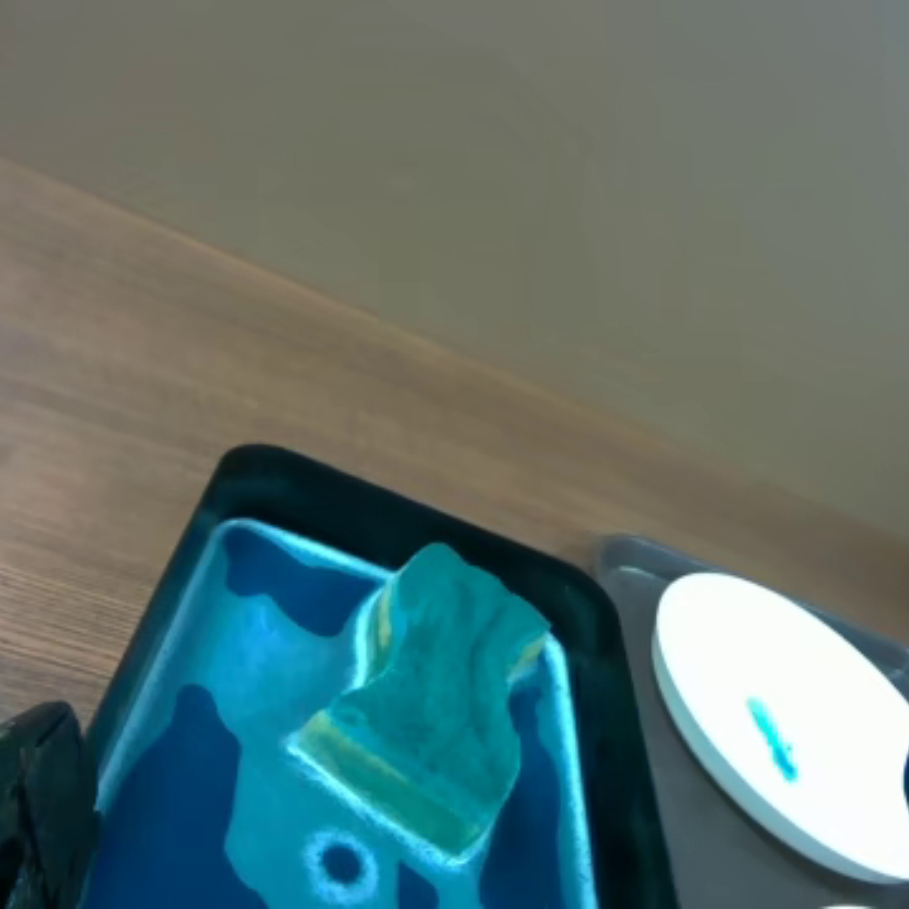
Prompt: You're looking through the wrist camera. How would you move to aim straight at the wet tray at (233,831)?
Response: Left by 8.0 cm; down by 13.8 cm.

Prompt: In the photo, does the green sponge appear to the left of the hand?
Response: Yes.

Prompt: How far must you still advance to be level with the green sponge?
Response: ~14.2 cm.

